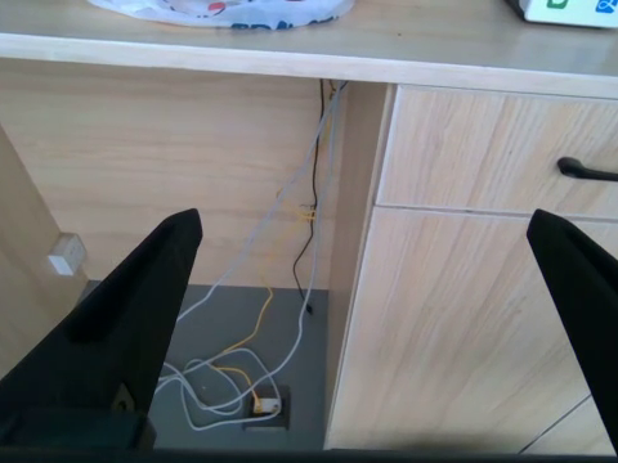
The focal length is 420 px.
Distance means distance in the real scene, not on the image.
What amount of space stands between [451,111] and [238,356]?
98.8 cm

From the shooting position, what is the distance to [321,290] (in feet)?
4.342

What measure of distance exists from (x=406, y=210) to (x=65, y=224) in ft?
3.475

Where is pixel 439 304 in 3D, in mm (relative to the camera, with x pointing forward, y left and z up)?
(553, -170, -95)

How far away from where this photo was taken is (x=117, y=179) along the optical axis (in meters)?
1.075

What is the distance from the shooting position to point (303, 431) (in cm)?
106.8

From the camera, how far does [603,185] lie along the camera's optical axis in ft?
1.324

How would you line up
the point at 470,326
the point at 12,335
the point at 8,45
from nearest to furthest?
the point at 8,45
the point at 470,326
the point at 12,335

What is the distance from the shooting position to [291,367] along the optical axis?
46.06 inches

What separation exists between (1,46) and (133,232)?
2.970 ft

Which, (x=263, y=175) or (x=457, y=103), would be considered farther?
(x=263, y=175)

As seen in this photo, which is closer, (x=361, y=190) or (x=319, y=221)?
(x=361, y=190)

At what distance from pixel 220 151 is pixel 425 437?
76.1 cm

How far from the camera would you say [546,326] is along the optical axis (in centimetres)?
57.9

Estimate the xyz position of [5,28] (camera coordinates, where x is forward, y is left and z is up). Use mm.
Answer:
(344, 223, 150)

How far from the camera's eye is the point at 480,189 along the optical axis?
41.5cm

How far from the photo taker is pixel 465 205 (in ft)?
1.411

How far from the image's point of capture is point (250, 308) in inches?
50.52

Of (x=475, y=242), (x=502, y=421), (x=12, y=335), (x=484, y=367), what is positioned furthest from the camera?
(x=12, y=335)

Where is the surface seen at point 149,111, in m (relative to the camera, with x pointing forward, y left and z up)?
(0.941, 0.328, 0.249)

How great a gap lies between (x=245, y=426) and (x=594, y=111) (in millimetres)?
1011

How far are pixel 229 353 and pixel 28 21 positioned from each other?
0.974m

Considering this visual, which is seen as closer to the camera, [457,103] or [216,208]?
[457,103]
